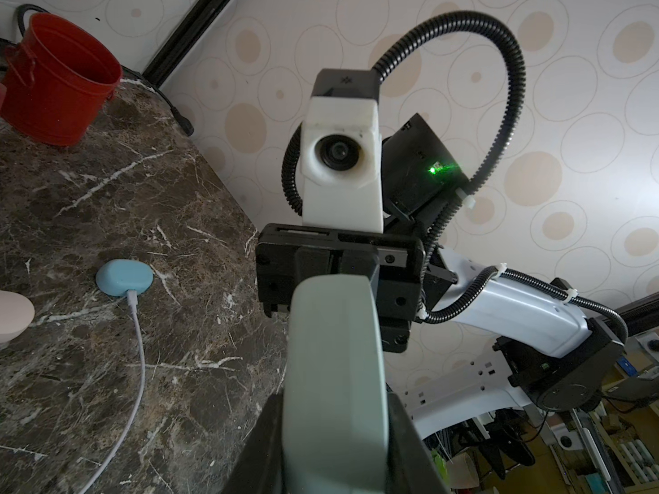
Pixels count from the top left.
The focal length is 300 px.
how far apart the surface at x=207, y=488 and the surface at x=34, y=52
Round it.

roughly 20 inches

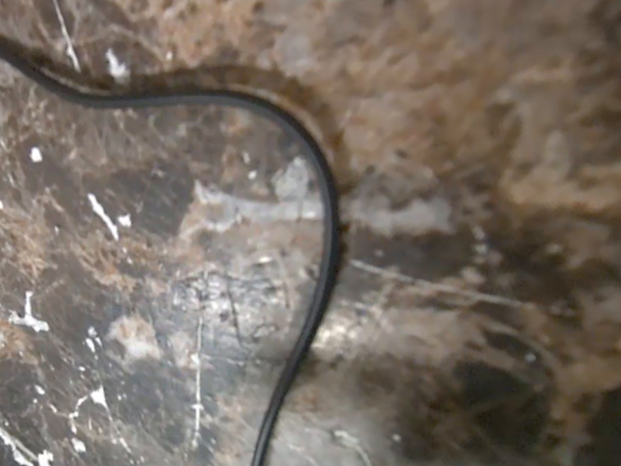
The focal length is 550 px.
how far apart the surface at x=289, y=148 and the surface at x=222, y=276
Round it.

roughly 1 inch

